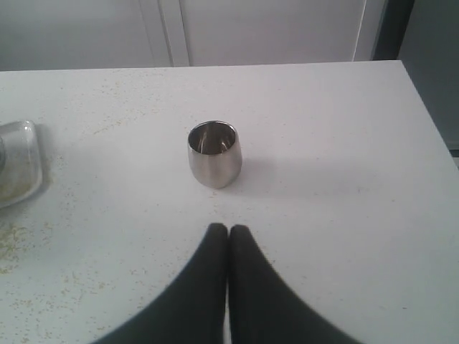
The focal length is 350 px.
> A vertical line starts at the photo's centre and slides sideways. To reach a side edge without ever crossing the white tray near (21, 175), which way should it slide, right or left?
right
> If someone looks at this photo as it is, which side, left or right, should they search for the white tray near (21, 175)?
left
